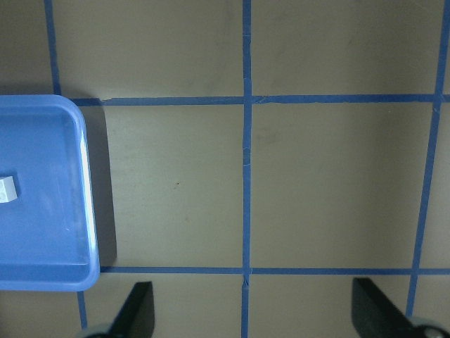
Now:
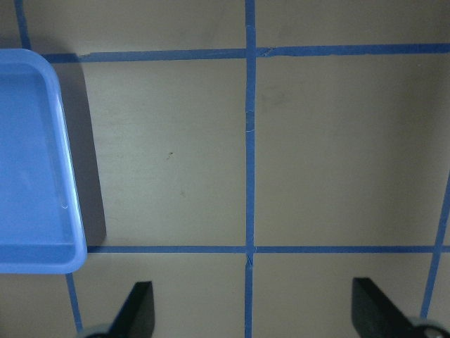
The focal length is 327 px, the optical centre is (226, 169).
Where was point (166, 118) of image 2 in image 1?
[175, 153]
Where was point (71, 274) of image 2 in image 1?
[82, 293]
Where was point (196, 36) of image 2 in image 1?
[202, 86]
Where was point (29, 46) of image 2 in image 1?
[60, 92]
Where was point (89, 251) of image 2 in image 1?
[101, 270]
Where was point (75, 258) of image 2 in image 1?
[88, 277]
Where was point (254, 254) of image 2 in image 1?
[250, 275]
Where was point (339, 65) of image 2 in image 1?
[322, 111]
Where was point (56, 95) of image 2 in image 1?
[81, 132]
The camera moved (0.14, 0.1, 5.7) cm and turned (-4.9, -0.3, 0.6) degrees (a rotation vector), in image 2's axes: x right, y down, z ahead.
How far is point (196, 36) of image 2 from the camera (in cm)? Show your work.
In image 1: (202, 86)
Lens distortion: small
With the camera's turn undone = (202, 86) rotated by (4.9, 0.3, -0.6) degrees = (202, 56)
Shift in y = 56 − 36 = 20 px
Pixels from centre = 56 − 169 = -113 px
Depth = (focal length × move down − pixels from centre × move ahead) / shift = (327 × 0.1 − (-113) × 5.7) / 20 = (32.7 − (-644.1)) / 20 = 676.8 / 20 = 33.8 cm
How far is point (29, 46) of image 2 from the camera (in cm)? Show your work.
In image 1: (60, 92)
Lens distortion: small
With the camera's turn undone = (60, 92) rotated by (4.9, 0.3, -0.6) degrees = (57, 64)
Shift in x = 57 − 29 = 28 px
Pixels from centre = 57 − 226 = -169 px
Depth = (focal length × move right − pixels from centre × move ahead) / shift = (327 × 0.14 − (-169) × 5.7) / 28 = (45.78 − (-963.3)) / 28 = 1009.08 / 28 = 36.0 cm
